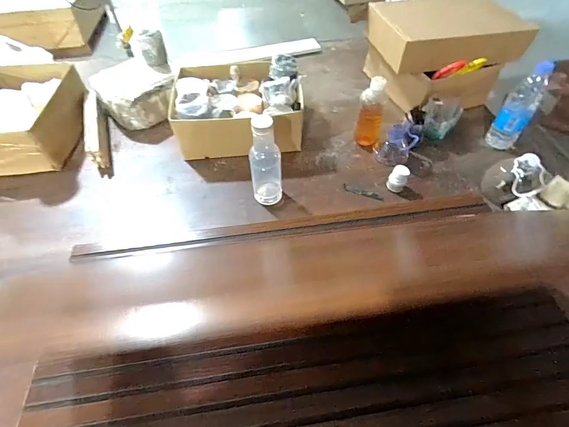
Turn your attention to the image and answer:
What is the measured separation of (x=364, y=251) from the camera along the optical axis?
0.71 m

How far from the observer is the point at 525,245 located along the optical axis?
0.66m

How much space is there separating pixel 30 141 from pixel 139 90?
287 mm

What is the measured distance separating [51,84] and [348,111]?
833 millimetres

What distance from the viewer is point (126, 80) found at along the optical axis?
2.768ft

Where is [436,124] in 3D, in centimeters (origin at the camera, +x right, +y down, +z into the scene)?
(40.4, -23.5, 81.3)

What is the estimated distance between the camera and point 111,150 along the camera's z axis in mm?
808

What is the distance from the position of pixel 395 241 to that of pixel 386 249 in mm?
27

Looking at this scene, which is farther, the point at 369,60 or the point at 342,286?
the point at 369,60

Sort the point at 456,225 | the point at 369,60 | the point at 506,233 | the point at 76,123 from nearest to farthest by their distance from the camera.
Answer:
the point at 456,225 < the point at 506,233 < the point at 76,123 < the point at 369,60

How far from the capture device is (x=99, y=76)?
833 millimetres

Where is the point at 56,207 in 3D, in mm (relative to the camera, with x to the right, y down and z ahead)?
(-522, -13, 704)

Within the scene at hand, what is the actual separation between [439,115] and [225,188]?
1.945 ft

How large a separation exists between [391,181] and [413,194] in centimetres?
7.4

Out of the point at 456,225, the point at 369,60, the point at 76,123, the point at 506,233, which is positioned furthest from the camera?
the point at 369,60

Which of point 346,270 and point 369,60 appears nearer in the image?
point 346,270

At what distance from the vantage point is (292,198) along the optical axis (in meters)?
0.73

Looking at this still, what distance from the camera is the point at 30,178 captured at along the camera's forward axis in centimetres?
74.5

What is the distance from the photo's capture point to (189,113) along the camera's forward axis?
70.3 cm

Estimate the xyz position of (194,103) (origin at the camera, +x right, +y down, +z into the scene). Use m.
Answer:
(-0.207, -0.253, 0.707)

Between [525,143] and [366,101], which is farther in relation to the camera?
[525,143]

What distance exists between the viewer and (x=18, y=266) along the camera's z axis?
639mm

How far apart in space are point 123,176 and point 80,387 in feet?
1.60
